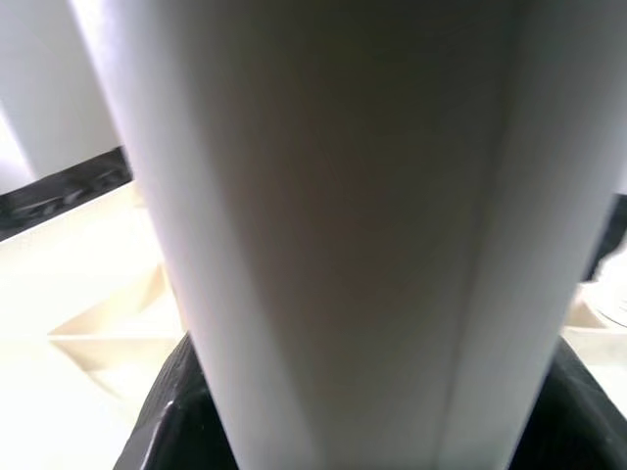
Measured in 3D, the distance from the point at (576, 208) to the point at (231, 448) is 6 centimeters.
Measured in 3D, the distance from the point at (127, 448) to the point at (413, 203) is 5 centimeters.
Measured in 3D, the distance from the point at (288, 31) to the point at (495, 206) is 3 centimeters.
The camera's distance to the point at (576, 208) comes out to 5 centimeters.
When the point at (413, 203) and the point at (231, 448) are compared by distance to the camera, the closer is the point at (413, 203).
